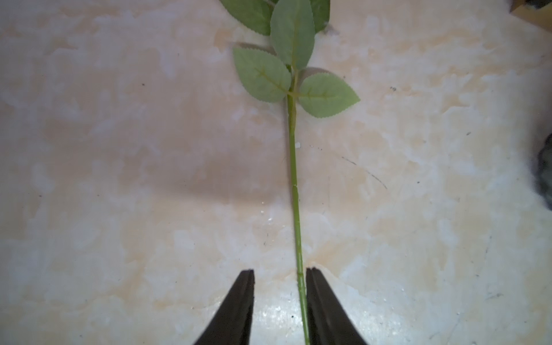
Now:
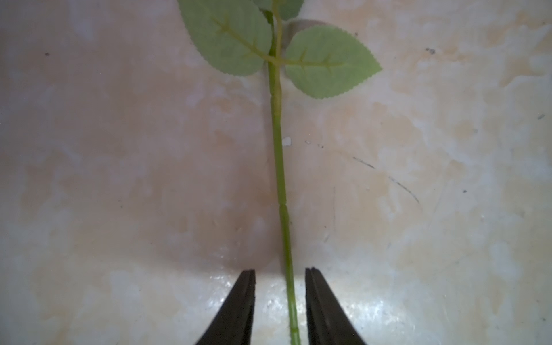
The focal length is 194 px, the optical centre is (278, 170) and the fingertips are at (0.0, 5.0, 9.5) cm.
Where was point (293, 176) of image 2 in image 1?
[301, 168]
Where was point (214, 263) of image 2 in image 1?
[247, 226]
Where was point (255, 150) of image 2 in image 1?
[276, 150]
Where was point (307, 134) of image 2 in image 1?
[311, 140]
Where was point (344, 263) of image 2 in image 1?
[335, 229]
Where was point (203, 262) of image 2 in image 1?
[239, 225]
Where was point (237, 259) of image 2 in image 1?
[262, 224]
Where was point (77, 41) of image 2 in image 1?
[163, 77]
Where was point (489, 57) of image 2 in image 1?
[432, 93]
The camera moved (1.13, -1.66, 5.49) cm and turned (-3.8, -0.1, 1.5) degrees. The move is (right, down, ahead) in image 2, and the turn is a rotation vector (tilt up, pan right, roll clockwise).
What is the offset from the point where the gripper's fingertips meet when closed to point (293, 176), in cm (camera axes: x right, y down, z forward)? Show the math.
Same point in image 1: (301, 168)
Lens distortion: small
With the camera's turn undone = (301, 168) rotated by (3.8, 0.1, -1.5) degrees = (301, 154)
Parallax in y = 154 - 176 = -22 px
Pixels from centre = 154 - 170 = -16 px
Depth = (focal length · move down - pixels from centre · move ahead) / parallax = (194 · (-1.66) - (-16) · 5.49) / (-22) = (-322.04 - (-87.84)) / (-22) = -234.2 / (-22) = 10.6 cm
Right of the camera = (x - centre x) · depth / focal length = (293 - 278) · 10.6 / 194 = 0.8 cm
Down from the camera = (y - centre y) · depth / focal length = (176 - 170) · 10.6 / 194 = 0.3 cm
From the fingertips = (right, down, depth) - fingertips = (0.8, 0.3, 10.6) - (0.0, 5.0, 9.5) = (0.8, -4.7, 1.1) cm
Between the fingers? no
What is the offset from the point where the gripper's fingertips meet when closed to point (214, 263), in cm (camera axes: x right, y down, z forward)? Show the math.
Same point in image 1: (247, 226)
Lens distortion: small
With the camera's turn undone = (247, 226) rotated by (3.8, 0.1, -1.5) degrees = (249, 213)
Parallax in y = 213 - 263 = -50 px
Pixels from centre = 213 - 170 = 43 px
Depth = (focal length · move down - pixels from centre · move ahead) / parallax = (194 · (-1.66) - 43 · 5.49) / (-50) = (-322.04 - 236.07) / (-50) = -558.11 / (-50) = 11.2 cm
Right of the camera ≈ -3.7 cm
Down from the camera ≈ 5.0 cm
From the fingertips = (right, down, depth) - fingertips = (-3.7, 5.0, 11.2) - (0.0, 5.0, 9.5) = (-3.7, 0.0, 1.7) cm
Between the fingers? no
